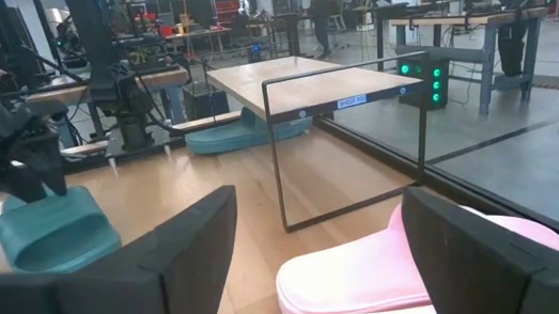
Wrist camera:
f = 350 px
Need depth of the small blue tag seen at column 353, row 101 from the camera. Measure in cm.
~38.9 cm
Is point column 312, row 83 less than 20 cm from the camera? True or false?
False
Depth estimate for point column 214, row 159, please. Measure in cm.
~65.9 cm
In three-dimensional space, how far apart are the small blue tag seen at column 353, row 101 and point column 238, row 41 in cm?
~366.7 cm
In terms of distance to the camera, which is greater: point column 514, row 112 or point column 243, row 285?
Point column 514, row 112
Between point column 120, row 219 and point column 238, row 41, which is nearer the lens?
Point column 120, row 219
